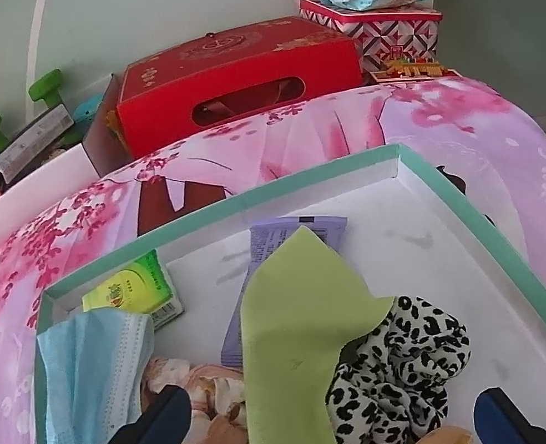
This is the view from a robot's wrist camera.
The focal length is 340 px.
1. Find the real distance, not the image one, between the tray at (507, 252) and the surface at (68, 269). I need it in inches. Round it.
13 in
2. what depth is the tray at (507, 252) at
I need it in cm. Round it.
16 cm
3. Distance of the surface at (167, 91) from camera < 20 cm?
no
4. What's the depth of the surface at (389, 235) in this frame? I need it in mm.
214 mm
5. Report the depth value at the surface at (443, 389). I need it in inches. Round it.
5 in
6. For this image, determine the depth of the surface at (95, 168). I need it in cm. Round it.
38 cm
